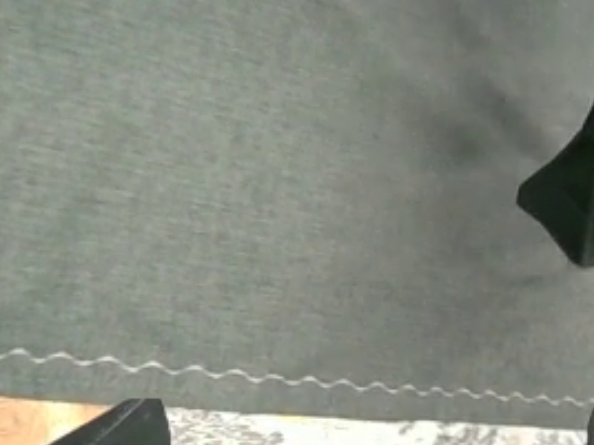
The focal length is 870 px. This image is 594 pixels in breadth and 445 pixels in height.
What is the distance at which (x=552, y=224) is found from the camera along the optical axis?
0.433 meters

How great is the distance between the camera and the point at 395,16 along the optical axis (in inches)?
18.83

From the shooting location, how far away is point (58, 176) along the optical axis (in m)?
0.408

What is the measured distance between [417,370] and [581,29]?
0.234m

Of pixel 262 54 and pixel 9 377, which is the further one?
pixel 262 54

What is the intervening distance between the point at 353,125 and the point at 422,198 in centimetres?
6.2

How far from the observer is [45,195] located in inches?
16.00

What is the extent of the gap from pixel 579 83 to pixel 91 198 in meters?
0.310

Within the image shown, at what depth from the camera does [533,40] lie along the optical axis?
0.522m

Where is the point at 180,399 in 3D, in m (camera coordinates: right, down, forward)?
(-0.059, 0.091, 0.446)

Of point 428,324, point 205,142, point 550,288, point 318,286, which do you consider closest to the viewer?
point 205,142

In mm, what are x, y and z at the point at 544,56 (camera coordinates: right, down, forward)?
(150, -100, 528)

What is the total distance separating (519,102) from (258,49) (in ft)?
0.564

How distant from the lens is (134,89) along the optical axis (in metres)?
0.420

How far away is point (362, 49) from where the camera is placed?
18.56 inches

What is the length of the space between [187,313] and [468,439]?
211 mm

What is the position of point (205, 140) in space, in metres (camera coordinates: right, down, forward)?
(-0.044, -0.039, 0.438)

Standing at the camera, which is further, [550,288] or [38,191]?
[550,288]

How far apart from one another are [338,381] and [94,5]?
0.760ft

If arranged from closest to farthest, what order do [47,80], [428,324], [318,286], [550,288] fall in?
1. [47,80]
2. [318,286]
3. [428,324]
4. [550,288]

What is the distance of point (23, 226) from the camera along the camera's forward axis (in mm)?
403

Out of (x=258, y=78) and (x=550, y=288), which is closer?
(x=258, y=78)

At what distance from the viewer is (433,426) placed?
52.3 cm
